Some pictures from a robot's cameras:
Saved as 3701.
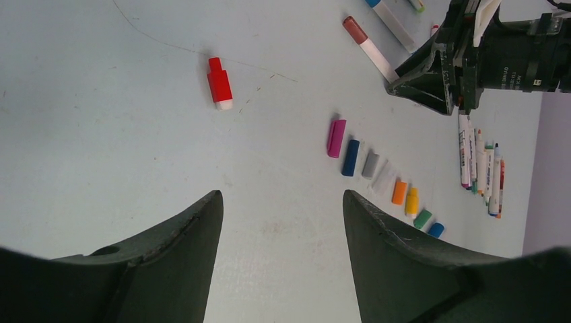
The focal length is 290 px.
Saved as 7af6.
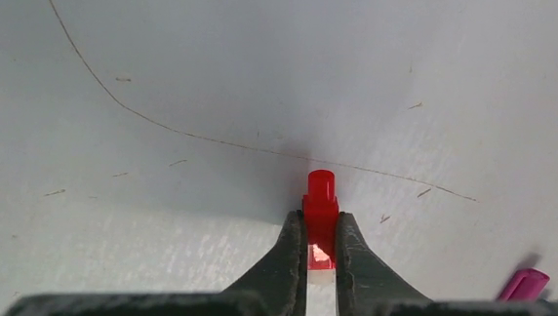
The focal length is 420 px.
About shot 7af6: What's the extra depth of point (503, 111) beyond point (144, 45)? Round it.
4 centimeters, approximately.
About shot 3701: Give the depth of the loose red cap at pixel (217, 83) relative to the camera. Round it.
It's 23 centimeters away.
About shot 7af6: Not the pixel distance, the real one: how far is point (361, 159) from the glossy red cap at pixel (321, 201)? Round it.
About 3 centimeters, straight-line.
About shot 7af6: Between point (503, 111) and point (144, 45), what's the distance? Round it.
I'd say 13 centimeters.
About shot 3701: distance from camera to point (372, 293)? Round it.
Around 10 centimeters.
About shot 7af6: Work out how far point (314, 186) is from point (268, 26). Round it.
Straight line: 5 centimeters.
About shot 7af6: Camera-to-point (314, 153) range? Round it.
Looks like 15 centimeters.
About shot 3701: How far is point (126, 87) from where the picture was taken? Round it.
I'd say 20 centimeters.
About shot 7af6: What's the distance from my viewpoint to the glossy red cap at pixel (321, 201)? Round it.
That's 14 centimeters.
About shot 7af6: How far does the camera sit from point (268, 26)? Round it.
It's 13 centimeters away.
